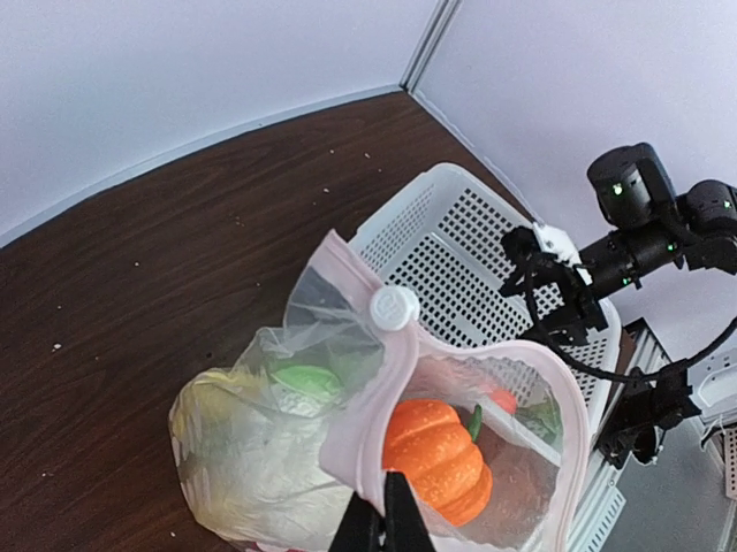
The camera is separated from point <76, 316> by 13.7 in.
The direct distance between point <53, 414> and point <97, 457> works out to 2.7 in.
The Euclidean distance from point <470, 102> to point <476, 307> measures 17.5 in.
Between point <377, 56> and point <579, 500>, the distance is 32.4 in.
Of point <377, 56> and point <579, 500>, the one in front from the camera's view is point <579, 500>.
